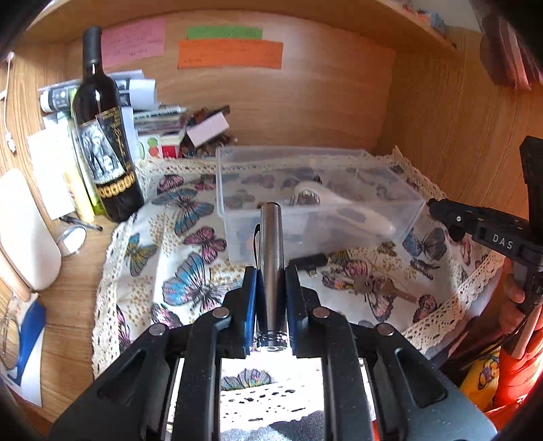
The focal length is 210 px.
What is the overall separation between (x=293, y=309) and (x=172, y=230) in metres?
0.216

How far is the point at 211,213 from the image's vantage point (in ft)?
0.902

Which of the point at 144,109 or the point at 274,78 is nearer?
the point at 144,109

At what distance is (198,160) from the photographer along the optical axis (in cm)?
32.5

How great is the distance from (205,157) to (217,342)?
0.319 metres

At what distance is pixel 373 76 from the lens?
0.390 metres

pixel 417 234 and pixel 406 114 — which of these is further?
pixel 406 114

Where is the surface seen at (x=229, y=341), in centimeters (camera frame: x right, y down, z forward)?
(-1.5, 4.4, 6.6)

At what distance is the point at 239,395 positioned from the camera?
0.114 m

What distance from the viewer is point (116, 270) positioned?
0.186 metres

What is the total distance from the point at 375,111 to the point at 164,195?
1.767 feet

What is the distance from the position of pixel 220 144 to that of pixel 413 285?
368 millimetres

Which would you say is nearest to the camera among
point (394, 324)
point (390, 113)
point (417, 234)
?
point (394, 324)

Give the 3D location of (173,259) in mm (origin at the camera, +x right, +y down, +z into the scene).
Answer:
(-108, 44, 211)

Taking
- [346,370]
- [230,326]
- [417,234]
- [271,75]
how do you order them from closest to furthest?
[346,370], [230,326], [417,234], [271,75]

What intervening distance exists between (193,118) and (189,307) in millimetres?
301

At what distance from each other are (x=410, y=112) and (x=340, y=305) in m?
0.486

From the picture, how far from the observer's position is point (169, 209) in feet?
0.878

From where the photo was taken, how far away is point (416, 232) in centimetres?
28.6

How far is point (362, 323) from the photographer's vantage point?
17.1 cm

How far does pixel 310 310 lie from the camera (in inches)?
3.11

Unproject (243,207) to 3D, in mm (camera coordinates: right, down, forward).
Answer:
(-40, -18, 294)

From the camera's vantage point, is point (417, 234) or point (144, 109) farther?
point (417, 234)
